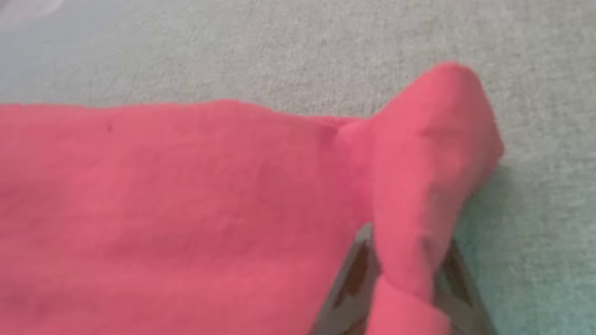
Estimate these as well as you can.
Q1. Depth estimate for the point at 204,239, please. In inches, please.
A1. Approx. 3.8 inches

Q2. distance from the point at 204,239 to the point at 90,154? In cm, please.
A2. Approx. 3.6 centimeters

